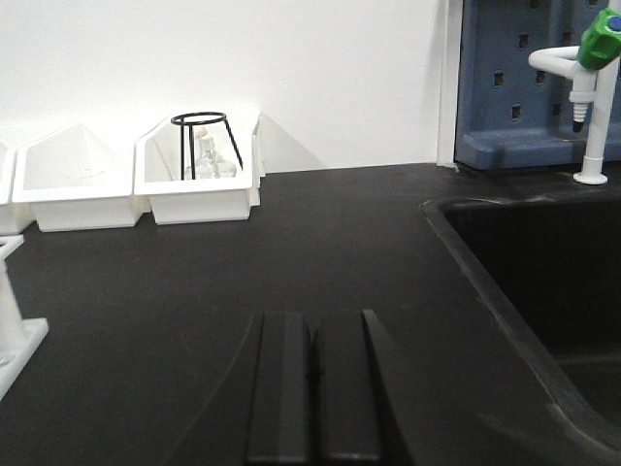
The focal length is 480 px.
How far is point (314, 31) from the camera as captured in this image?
797 mm

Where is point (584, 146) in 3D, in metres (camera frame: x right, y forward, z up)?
(0.434, 0.769, 0.114)

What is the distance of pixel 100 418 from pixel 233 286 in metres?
0.190

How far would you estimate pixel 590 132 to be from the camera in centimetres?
72.3

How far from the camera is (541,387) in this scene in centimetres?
35.5

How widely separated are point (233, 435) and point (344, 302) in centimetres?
40.6

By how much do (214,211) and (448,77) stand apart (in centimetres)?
46.0

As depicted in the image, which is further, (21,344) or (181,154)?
(181,154)

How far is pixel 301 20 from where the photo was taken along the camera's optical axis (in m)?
0.790

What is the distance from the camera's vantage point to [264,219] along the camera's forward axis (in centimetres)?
67.8

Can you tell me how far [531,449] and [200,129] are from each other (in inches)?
22.58

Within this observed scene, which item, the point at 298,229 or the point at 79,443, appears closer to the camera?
the point at 79,443

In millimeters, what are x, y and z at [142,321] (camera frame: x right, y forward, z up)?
(-162, 464, -100)

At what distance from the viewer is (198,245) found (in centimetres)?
61.4

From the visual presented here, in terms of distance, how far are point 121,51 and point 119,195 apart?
29.4 cm

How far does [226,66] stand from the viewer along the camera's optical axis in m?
0.812

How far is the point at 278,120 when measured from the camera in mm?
851

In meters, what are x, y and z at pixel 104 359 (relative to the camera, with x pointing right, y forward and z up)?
(-0.177, 0.415, -0.122)

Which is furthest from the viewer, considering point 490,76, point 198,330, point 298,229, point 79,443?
point 490,76

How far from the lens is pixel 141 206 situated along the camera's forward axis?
69.3cm

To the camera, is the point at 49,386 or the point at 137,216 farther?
the point at 137,216

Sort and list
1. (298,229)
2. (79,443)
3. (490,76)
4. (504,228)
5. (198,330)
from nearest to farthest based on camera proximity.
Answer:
(79,443)
(198,330)
(298,229)
(504,228)
(490,76)

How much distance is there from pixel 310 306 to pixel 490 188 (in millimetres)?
407
